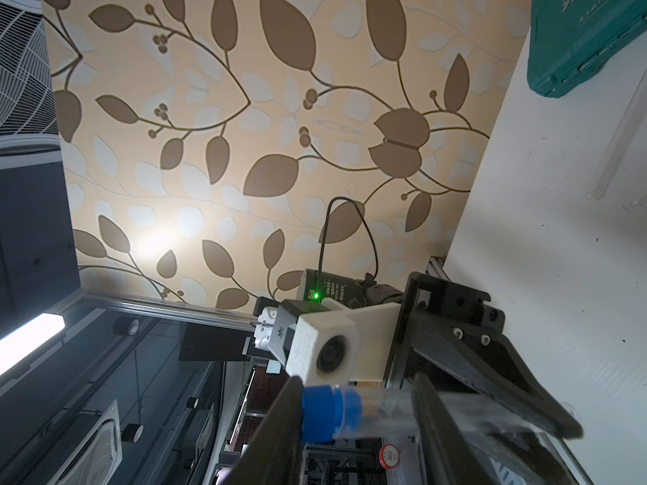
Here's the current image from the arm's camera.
Operator: Say the depth of the blue stopper at (328, 413).
Robot: 8.8 centimeters.
Operator: Find the distance between the point at (625, 366) and the camera.
Robot: Approximately 24.1 centimeters.
Operator: how far away is the blue stopper at (328, 413) from the point at (596, 160)
Robot: It comes to 41.7 centimeters.
